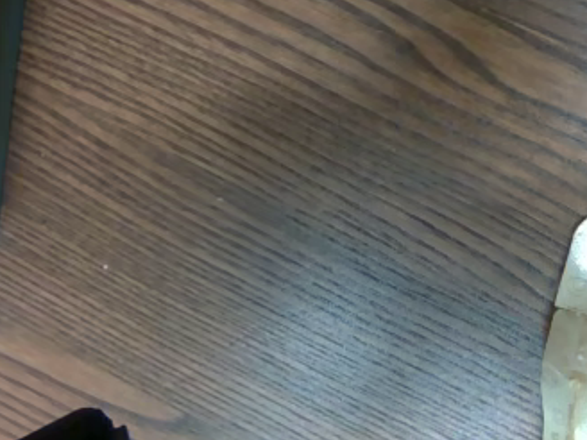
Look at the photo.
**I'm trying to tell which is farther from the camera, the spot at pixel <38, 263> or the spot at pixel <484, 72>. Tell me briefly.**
the spot at pixel <38, 263>

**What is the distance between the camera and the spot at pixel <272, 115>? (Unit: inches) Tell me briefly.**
Looks like 6.8 inches.

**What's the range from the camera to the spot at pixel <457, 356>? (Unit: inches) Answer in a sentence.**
The depth is 6.8 inches.

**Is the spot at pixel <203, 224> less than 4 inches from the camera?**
no

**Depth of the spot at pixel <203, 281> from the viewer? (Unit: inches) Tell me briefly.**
Maybe 7.8 inches.

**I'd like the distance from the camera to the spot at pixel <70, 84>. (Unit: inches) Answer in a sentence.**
It's about 7.6 inches away.

